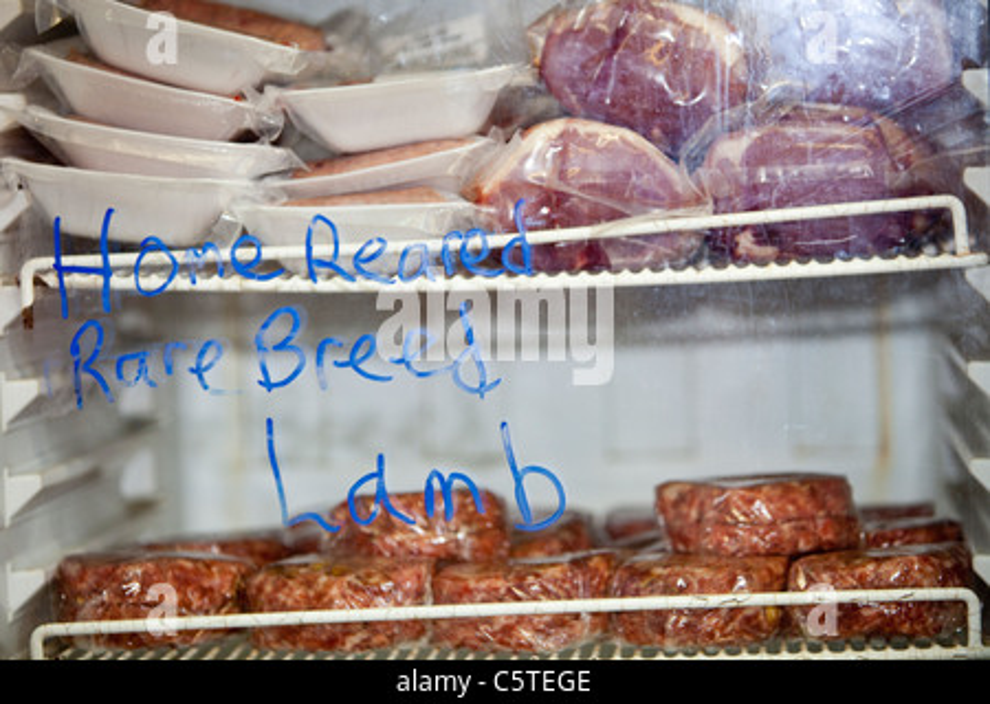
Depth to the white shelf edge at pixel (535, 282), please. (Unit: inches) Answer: Looks like 33.2 in.
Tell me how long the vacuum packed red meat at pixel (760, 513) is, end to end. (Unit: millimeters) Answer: around 109 mm
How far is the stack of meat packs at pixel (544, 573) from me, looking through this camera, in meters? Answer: Depth: 0.876 m.
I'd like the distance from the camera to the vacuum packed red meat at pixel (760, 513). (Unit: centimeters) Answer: 88.5 cm from the camera.
